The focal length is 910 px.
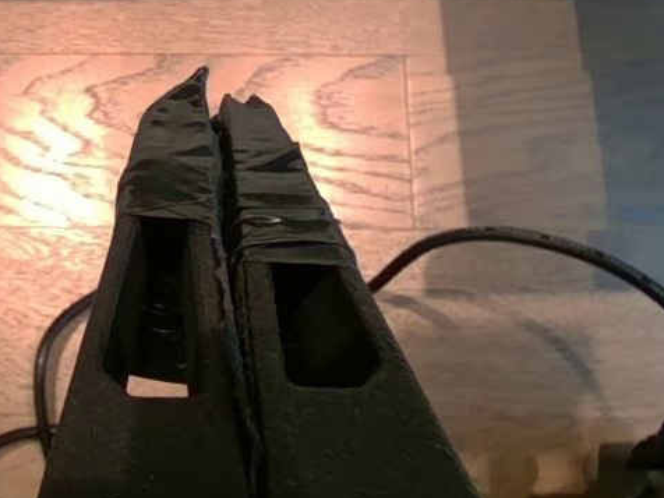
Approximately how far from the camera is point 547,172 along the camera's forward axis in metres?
0.71

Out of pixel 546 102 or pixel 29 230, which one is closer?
pixel 29 230

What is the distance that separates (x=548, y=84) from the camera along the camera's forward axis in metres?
0.72

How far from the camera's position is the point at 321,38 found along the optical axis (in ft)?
2.25

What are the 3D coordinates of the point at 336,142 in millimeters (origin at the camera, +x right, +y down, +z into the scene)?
(2, -78, 680)

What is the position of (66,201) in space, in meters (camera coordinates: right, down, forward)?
(-0.188, -0.033, 0.630)

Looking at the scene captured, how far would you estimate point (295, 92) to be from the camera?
67.8 centimetres

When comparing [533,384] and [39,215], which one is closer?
[39,215]

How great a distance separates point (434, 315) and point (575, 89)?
7.89 inches

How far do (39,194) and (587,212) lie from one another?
39.3 centimetres

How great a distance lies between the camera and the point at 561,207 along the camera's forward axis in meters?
0.71

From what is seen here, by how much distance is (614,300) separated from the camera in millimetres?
707

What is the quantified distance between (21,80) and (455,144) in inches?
12.61

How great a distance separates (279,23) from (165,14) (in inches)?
3.38

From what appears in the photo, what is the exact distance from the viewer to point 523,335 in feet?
2.27

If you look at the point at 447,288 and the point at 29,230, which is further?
the point at 447,288

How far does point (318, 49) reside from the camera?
2.247ft

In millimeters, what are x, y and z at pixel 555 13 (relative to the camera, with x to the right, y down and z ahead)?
(164, -179, 727)

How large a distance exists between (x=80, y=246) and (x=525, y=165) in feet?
1.07

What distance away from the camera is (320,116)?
68.0 cm

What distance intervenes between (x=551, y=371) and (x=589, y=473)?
7.0 cm
